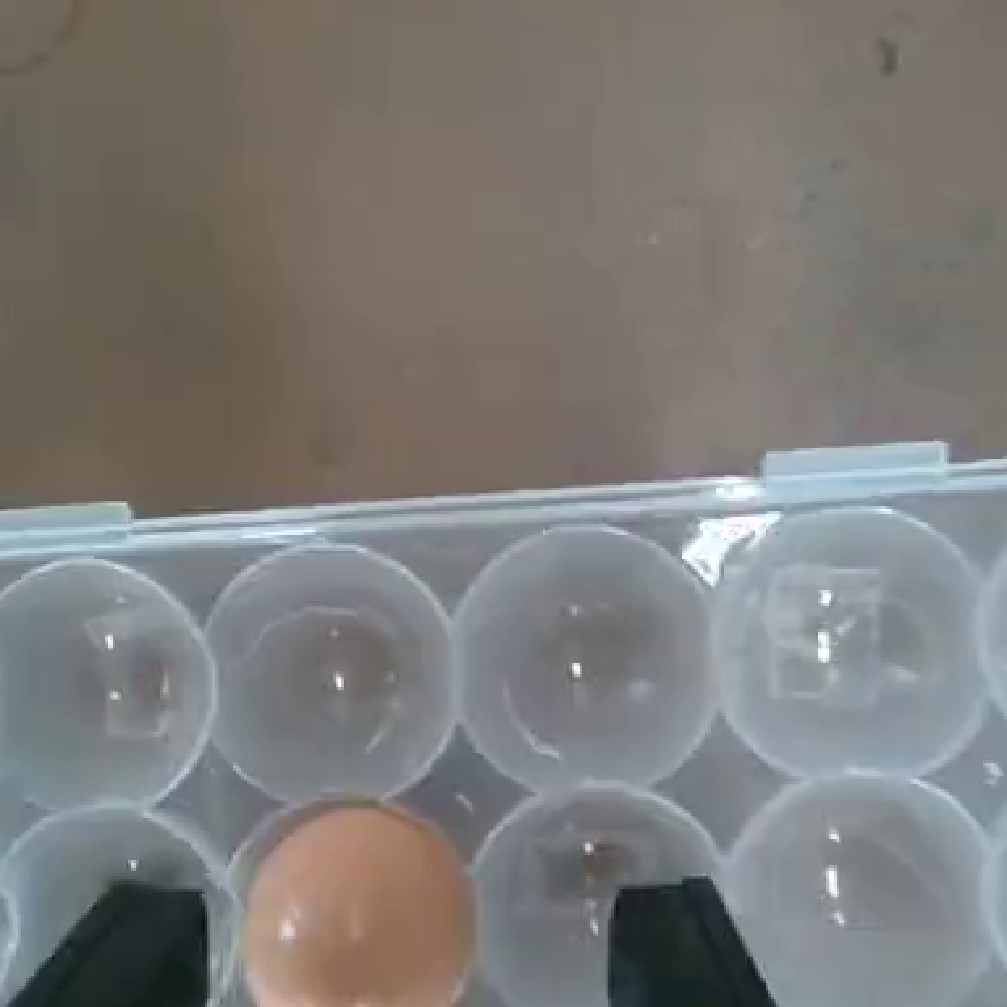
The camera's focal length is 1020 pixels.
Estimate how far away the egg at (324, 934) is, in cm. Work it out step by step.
Actual span ≈ 4.1 cm
Opposite edges: (242, 934), (473, 934)
Span in the image = 473 - 242 = 231 px
Depth = focal length * actual span / span in the image = 1020 * 4.1 / 231 = 18.1 cm
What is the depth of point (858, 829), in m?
0.190
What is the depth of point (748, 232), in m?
0.204
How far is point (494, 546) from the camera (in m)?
0.185
